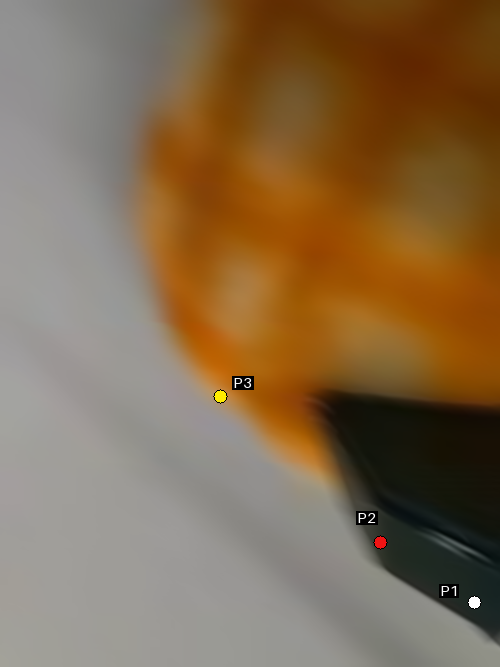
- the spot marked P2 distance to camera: 3 inches
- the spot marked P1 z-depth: 3 inches
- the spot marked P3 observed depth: 5 inches
